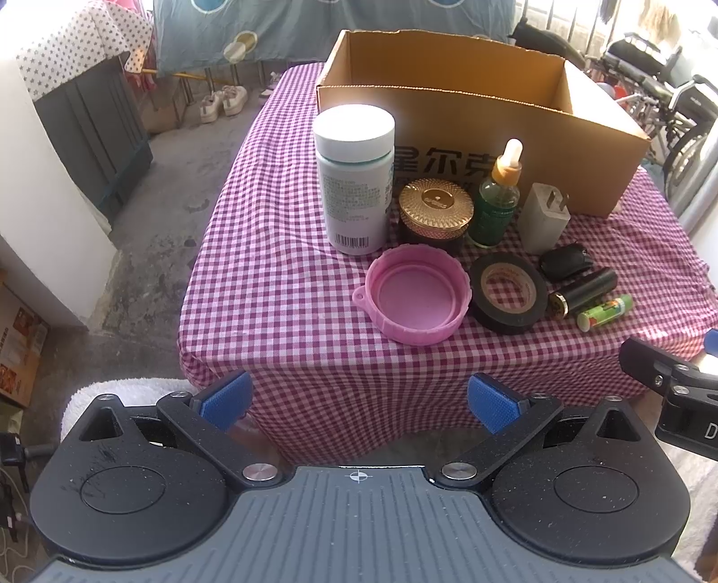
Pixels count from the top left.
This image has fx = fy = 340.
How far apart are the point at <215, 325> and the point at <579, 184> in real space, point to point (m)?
approximately 0.324 m
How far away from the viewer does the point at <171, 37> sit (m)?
approximately 1.033 m
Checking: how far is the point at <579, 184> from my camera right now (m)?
approximately 0.245 m
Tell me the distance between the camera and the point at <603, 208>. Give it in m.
approximately 0.263 m
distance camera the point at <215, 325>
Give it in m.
approximately 0.222 m
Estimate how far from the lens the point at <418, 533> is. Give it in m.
approximately 0.044 m
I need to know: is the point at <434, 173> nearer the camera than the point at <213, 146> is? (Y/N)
Y
